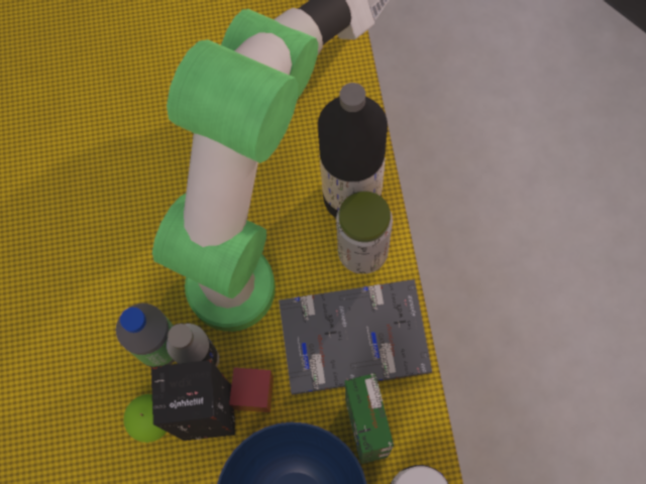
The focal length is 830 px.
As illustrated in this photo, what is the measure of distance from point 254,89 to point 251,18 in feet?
1.05

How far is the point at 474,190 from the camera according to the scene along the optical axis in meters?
2.12

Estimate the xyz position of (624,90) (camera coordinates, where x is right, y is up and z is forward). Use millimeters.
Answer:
(798, 402, 2197)

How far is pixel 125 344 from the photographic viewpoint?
1.08 meters

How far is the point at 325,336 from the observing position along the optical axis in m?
1.18

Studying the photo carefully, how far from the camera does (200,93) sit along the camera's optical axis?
2.768 feet

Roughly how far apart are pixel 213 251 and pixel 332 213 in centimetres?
30.1

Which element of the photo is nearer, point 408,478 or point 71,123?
point 408,478

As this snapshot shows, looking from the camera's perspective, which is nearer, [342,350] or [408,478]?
[408,478]

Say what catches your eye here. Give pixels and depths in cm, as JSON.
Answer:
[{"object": "box", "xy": [367, 418], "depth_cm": 98.1}, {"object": "bottle", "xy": [351, 146], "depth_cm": 101.4}, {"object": "jar", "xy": [363, 232], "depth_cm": 107.9}]

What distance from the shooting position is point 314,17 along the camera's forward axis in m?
1.16

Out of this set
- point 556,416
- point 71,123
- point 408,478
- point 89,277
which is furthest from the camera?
point 556,416

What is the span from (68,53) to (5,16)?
132 millimetres

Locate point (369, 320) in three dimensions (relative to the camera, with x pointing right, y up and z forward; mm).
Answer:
(67, -111, 1183)

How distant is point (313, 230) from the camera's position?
4.077 ft

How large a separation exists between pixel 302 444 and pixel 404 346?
0.642 feet

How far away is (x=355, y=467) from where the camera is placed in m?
1.07

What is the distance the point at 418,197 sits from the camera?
6.940 feet
